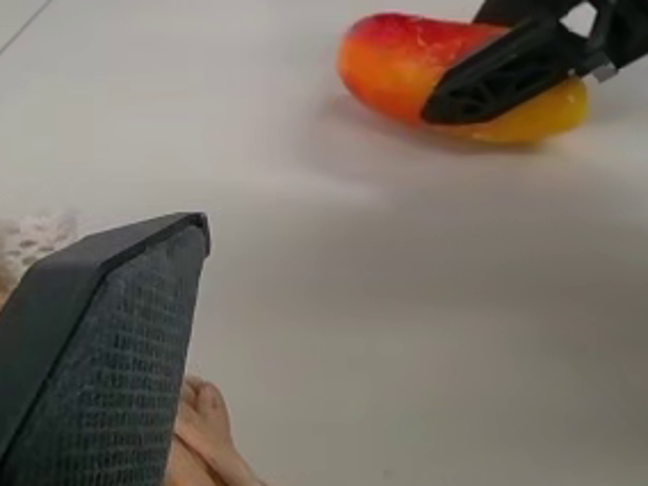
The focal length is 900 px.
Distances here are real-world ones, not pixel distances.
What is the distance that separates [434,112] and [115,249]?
0.948 ft

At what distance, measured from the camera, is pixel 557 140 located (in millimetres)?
384

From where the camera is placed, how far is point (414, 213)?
35.4 centimetres

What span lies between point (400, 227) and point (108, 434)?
10.86 inches

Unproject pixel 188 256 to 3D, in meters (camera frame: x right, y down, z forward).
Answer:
(-0.014, 0.001, 0.100)

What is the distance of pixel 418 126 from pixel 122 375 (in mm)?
333

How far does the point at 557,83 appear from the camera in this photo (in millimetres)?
341

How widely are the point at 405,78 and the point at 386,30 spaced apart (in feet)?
0.077

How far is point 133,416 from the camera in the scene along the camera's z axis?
0.083 meters

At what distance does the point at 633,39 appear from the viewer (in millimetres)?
327

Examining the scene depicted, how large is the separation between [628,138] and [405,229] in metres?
0.115

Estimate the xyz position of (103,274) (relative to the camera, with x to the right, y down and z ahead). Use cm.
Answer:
(-1.8, 0.3, 7.9)

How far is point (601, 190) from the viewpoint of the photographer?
1.161 ft

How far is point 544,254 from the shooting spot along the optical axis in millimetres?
327

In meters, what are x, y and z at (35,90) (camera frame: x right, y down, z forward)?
(-0.143, -0.077, 0.464)

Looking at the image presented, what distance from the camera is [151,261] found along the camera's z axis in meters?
0.089

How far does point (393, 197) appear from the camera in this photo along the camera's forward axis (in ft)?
1.191
